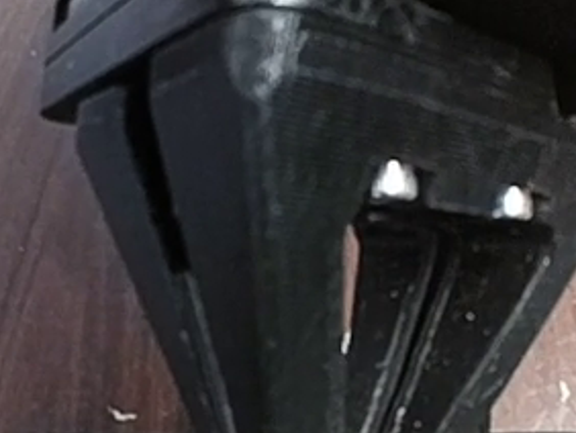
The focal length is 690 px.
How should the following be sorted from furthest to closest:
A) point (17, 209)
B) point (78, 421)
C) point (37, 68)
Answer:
1. point (37, 68)
2. point (17, 209)
3. point (78, 421)

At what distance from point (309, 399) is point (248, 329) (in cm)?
1.1

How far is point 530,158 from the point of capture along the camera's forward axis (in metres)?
0.078

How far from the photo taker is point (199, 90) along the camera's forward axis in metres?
0.063

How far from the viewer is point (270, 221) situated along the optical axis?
0.203 feet

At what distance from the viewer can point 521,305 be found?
0.089 meters

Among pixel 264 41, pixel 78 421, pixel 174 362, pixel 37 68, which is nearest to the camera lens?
pixel 264 41

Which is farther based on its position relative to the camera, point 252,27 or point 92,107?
point 92,107

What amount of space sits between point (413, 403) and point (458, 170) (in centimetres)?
3.7

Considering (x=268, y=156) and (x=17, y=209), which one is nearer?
(x=268, y=156)

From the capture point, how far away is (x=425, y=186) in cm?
7.1

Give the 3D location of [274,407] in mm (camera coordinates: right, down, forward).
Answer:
(-1, 20, 70)

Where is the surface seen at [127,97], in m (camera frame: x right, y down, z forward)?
(-0.020, -0.015, 0.082)

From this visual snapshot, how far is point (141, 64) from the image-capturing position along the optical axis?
0.250 feet

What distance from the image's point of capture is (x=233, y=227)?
65mm

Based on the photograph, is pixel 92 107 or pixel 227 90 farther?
pixel 92 107

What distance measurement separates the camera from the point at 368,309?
106mm

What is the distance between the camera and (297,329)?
67mm

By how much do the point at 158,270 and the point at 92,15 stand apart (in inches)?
1.44

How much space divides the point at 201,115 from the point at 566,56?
0.148ft

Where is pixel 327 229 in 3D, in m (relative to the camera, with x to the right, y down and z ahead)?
(0.004, 0.001, 0.065)

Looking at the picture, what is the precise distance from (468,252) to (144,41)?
0.054 m
